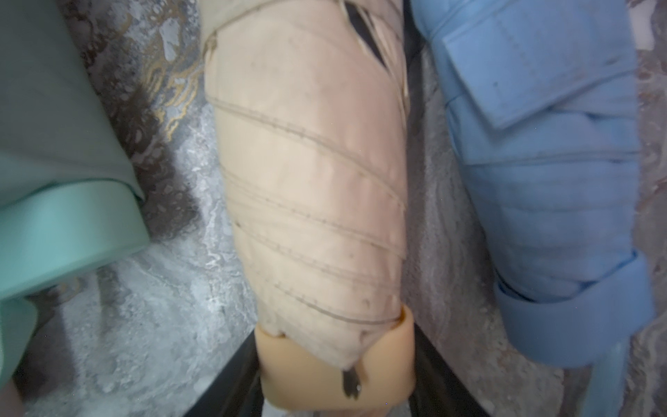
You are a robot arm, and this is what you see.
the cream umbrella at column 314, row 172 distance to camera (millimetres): 56
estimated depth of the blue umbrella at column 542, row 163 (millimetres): 65
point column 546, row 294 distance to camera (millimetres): 76
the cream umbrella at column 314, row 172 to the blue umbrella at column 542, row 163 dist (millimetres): 63
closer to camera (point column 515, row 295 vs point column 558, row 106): point column 558, row 106
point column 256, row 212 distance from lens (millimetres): 62
